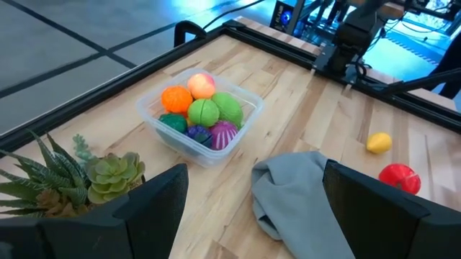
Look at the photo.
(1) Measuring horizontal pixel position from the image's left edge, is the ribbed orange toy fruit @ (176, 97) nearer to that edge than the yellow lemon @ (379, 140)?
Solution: Yes
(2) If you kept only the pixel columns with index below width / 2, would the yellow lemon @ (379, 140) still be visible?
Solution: No
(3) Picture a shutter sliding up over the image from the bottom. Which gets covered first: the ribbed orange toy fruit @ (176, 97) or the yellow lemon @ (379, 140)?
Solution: The yellow lemon
